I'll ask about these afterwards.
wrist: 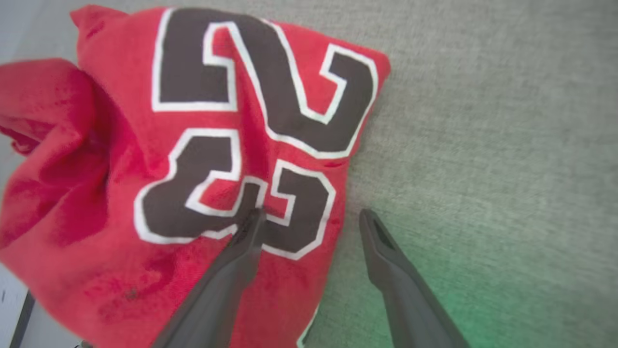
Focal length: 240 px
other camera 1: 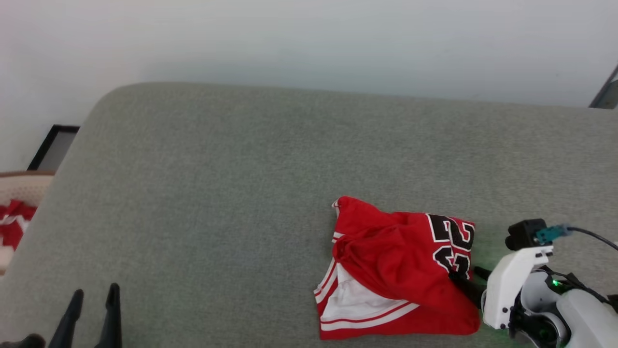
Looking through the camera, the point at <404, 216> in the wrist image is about 10cm away.
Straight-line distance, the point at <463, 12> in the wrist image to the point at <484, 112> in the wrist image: 5cm.
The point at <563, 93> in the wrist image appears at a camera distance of 9cm.
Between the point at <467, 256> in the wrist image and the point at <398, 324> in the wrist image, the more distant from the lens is the point at <467, 256> in the wrist image.
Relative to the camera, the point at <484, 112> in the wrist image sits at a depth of 9cm.
